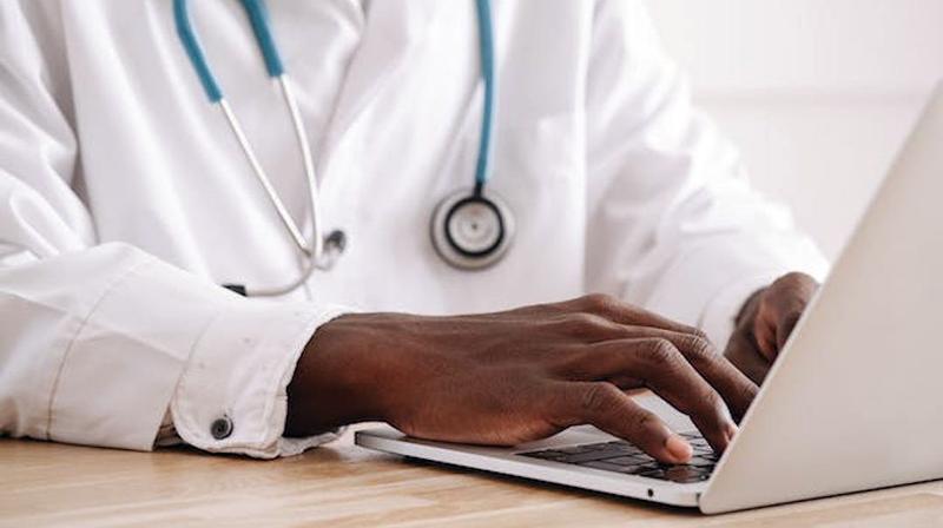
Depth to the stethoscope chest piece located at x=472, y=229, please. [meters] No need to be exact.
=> about 1.3 meters
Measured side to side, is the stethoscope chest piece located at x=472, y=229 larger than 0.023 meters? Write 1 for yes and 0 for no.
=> 1
